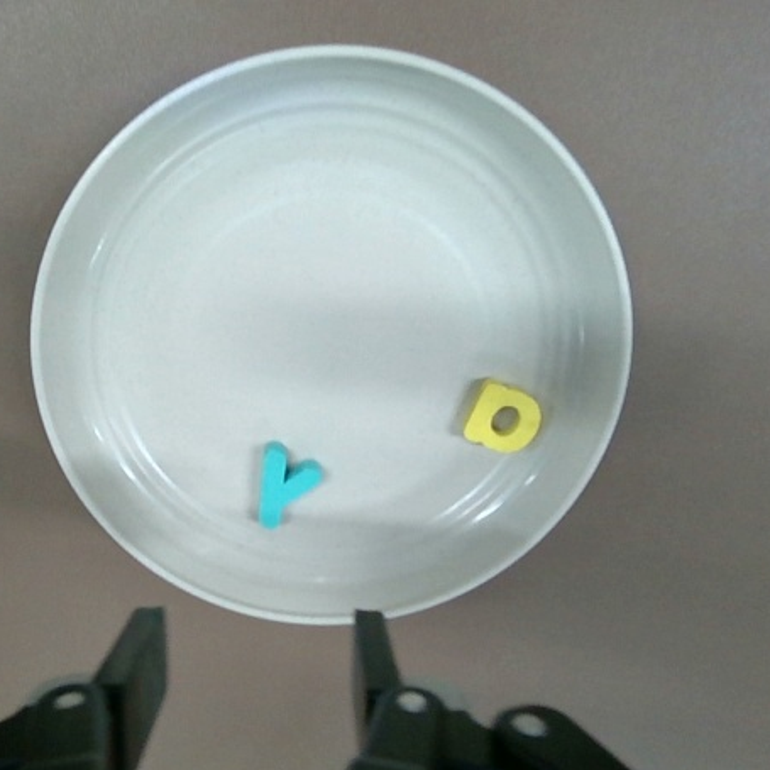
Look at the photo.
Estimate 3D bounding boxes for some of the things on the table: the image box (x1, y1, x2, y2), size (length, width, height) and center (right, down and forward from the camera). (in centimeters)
white plate: [32, 46, 631, 623], [19.5, 19.3, 2.4], [-2.0, -0.6, 23.2] cm

